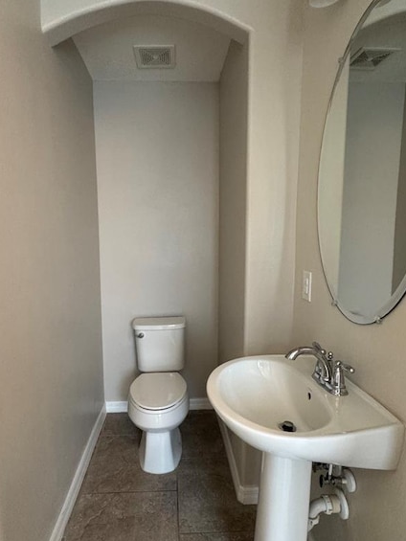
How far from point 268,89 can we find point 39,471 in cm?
180

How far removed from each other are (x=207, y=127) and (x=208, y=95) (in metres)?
0.21

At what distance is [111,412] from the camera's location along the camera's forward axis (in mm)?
2507

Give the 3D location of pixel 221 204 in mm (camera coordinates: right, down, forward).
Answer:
(120, -456, 2355)

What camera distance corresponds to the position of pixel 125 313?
8.04 feet

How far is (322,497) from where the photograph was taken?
1145 millimetres

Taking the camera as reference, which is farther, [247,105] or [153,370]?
[153,370]

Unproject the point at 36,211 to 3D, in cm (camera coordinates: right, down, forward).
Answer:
(-66, -23, 129)

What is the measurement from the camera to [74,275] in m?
1.77

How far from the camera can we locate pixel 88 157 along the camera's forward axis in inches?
84.0

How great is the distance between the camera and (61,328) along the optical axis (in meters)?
1.54

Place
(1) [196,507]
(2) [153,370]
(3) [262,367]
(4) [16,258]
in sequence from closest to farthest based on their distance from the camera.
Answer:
(4) [16,258], (3) [262,367], (1) [196,507], (2) [153,370]

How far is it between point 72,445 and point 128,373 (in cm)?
85

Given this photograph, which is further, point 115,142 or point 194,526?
point 115,142

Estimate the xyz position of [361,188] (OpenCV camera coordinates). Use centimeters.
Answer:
(50, -26, 111)

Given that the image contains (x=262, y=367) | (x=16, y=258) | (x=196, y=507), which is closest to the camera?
(x=16, y=258)

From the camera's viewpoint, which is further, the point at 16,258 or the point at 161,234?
the point at 161,234

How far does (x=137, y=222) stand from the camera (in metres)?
2.40

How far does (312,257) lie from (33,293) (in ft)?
3.64

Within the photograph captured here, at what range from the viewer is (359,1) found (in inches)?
42.8

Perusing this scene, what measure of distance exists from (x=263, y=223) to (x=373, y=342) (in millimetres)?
695

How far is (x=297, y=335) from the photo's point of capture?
154cm

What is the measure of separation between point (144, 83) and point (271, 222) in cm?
149
